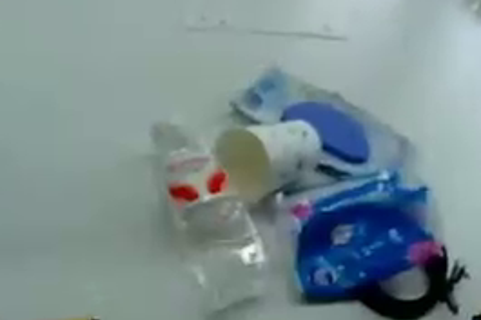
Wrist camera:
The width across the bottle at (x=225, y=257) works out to 5.2 cm.
